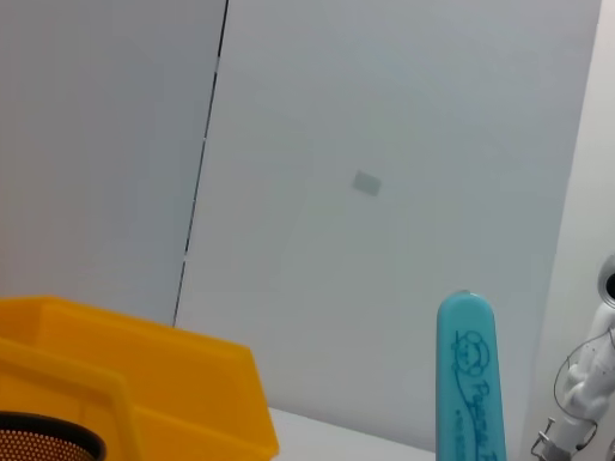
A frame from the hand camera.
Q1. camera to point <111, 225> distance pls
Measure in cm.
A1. approximately 69.9 centimeters

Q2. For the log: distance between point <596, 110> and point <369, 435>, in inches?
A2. approximately 74.6 inches

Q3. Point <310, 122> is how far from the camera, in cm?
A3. approximately 81.3 centimeters

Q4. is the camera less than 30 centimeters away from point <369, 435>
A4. no

